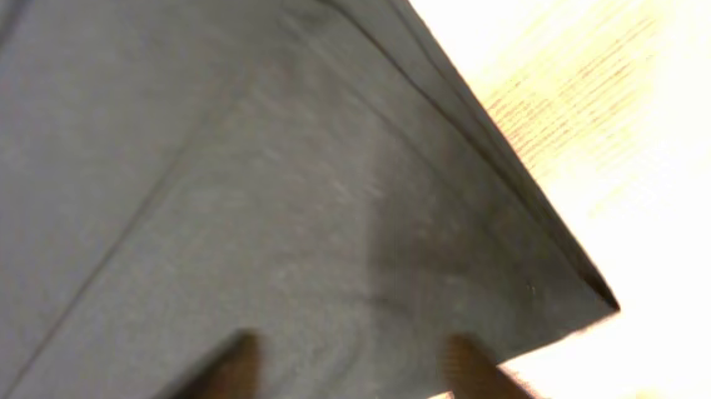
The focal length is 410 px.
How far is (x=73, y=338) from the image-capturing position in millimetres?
245

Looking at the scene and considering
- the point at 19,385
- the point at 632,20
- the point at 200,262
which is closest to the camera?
the point at 632,20

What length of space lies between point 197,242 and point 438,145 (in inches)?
5.00

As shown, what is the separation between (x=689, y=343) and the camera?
165 millimetres

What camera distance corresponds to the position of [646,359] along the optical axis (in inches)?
6.72

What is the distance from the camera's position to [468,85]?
153mm

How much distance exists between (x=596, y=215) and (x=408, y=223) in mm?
73

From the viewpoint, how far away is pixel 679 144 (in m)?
0.144

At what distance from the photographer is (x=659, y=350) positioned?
0.553ft

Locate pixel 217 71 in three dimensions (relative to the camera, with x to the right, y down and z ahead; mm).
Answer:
(-59, -55, 173)

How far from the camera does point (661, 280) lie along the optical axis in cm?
16.0

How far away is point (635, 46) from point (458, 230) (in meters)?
0.090

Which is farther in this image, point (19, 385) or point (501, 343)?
point (19, 385)

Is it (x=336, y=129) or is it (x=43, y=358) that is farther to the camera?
(x=43, y=358)

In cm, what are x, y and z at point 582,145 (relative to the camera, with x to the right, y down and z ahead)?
(8.5, -2.0, 15.1)

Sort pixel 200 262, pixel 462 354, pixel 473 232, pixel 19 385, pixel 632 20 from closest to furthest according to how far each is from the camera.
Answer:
pixel 462 354, pixel 632 20, pixel 473 232, pixel 200 262, pixel 19 385

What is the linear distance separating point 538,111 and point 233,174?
0.429 ft

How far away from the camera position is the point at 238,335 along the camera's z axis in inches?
8.49

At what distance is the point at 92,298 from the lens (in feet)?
0.757

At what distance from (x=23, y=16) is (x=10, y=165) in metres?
0.079

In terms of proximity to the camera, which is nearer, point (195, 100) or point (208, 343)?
point (195, 100)

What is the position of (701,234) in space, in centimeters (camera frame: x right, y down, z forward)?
(13.0, 1.3, 15.1)

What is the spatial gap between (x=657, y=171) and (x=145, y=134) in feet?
0.704
